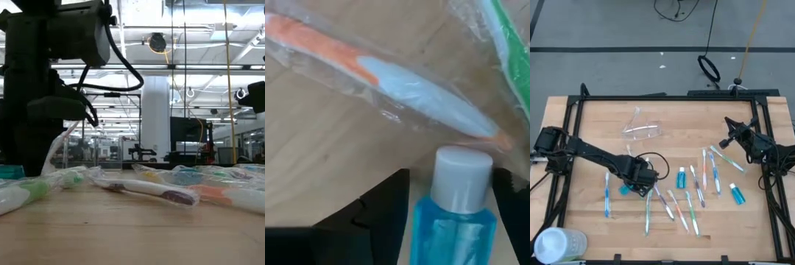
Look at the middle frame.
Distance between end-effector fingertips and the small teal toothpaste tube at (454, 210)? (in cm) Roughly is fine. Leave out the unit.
2
